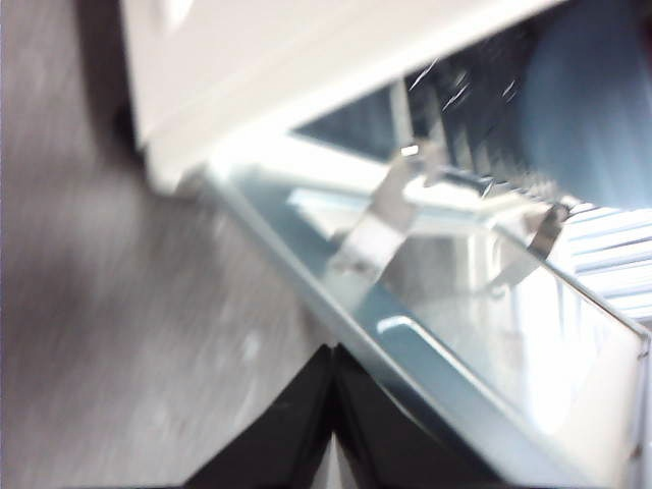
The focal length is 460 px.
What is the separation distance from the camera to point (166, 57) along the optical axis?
0.125 m

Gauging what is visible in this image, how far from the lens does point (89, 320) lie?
0.493ft

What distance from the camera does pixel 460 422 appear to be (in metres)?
0.099

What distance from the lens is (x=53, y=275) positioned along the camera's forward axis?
0.145 m

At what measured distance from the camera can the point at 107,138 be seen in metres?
0.169

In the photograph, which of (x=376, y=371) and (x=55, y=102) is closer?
(x=376, y=371)

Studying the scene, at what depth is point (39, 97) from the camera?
15.2 cm

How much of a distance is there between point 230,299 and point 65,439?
0.261 ft

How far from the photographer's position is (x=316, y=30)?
3.88 inches

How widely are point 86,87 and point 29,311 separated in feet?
0.268

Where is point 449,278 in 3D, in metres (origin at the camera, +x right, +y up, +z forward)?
(0.097, -0.028, 0.386)

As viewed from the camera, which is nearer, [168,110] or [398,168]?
[168,110]

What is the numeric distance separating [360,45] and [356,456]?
0.257ft

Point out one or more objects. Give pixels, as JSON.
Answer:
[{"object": "glass", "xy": [478, 336]}]

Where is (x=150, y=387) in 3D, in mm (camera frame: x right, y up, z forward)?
(-64, -50, 162)

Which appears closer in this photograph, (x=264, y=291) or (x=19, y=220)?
(x=19, y=220)

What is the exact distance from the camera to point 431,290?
0.361 m

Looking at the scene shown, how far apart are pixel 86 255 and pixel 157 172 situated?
44 mm
